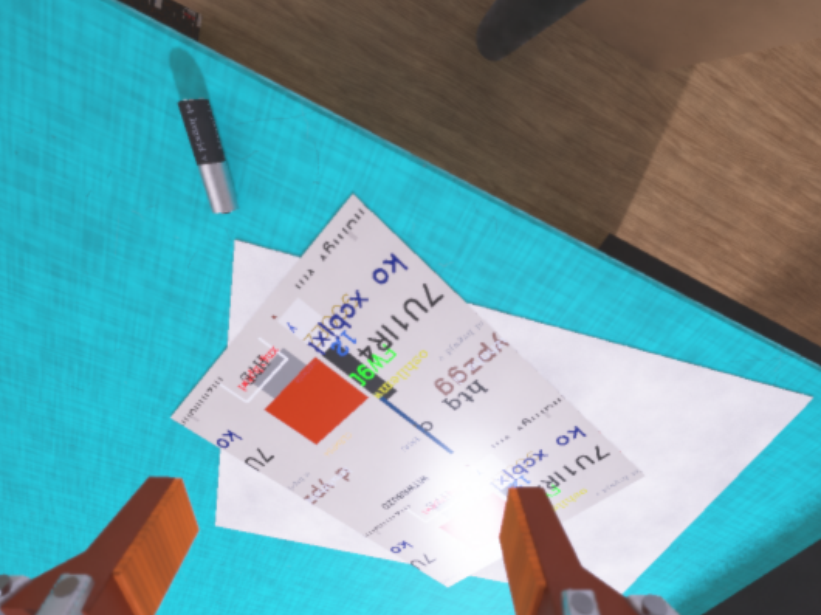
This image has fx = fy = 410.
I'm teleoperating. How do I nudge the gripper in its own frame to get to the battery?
8.0 cm to the left / 8.9 cm up / 13.9 cm forward.

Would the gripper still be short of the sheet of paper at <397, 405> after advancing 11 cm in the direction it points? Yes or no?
Yes.

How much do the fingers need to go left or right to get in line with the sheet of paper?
1.3 cm to the right.

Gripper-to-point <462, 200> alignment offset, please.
4.7 cm to the right / 6.7 cm up.

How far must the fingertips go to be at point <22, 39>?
About 26.1 cm.

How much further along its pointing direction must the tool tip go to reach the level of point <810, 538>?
About 15.4 cm.

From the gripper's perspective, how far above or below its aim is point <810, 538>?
20.2 cm down.

